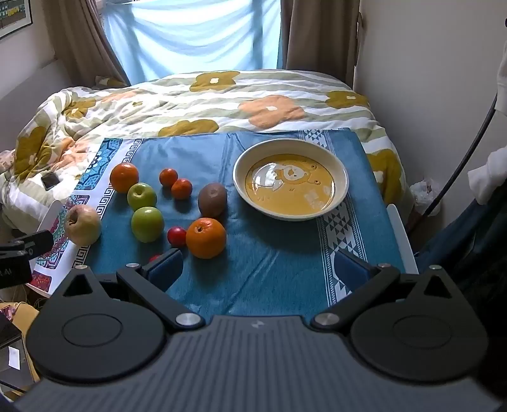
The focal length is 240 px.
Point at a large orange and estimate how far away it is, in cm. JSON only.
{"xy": [206, 236], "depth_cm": 31.0}
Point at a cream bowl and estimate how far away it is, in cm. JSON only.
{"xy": [277, 146], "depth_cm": 47.5}
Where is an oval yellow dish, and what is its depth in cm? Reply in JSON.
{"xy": [291, 179], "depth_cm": 43.6}
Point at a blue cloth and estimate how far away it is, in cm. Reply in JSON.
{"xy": [275, 266], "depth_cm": 32.5}
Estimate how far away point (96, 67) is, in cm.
136.7
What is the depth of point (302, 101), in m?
1.05
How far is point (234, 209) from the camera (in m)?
0.39
